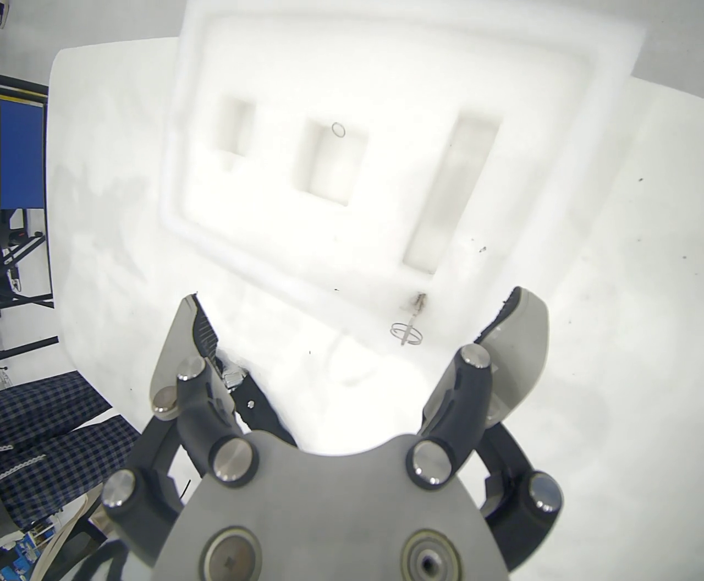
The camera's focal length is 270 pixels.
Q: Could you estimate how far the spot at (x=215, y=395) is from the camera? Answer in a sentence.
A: The camera sees the spot at (x=215, y=395) at a depth of 84mm.
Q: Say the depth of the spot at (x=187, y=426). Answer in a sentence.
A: The spot at (x=187, y=426) lies at roughly 72mm from the camera.
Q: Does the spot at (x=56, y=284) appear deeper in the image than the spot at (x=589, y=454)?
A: Yep.
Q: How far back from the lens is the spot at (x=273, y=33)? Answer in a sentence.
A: Along the camera's viewing axis, the spot at (x=273, y=33) is 172mm out.
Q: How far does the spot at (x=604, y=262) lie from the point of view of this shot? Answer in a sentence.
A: The distance between the lens and the spot at (x=604, y=262) is 154mm.
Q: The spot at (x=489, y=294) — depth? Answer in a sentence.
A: The depth of the spot at (x=489, y=294) is 152mm.
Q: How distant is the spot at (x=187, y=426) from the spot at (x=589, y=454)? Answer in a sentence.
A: Between the spot at (x=589, y=454) and the spot at (x=187, y=426), the distance is 260mm.
